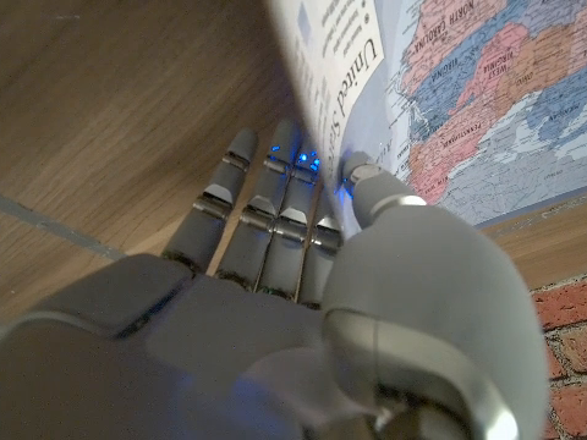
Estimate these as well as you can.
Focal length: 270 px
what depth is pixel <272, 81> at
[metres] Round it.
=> Roughly 0.18 metres.
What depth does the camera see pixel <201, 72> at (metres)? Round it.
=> Somewhere near 0.17 metres.
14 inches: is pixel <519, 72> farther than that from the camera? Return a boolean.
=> false
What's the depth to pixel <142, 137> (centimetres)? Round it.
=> 19 centimetres, roughly.
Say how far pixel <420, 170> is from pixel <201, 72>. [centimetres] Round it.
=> They're about 19 centimetres apart.
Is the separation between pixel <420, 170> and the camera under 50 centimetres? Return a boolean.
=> true
